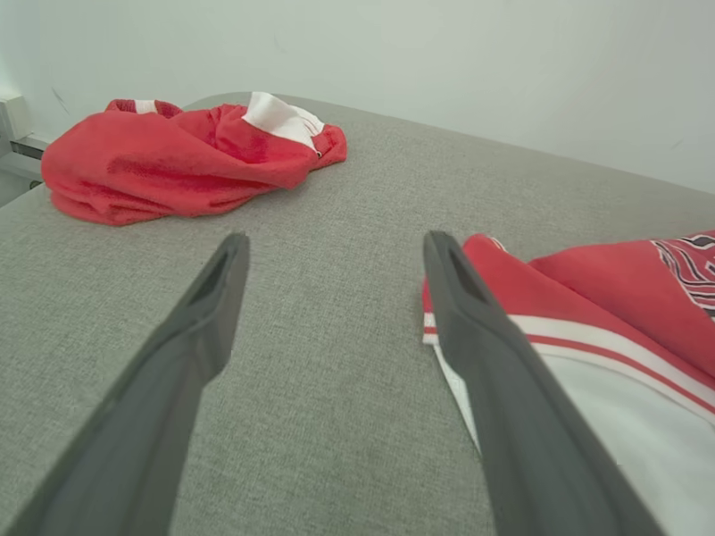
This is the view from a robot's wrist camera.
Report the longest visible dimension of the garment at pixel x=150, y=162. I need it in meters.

Roughly 0.23 m at its longest.

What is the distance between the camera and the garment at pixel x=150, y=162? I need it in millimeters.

272 mm or so.

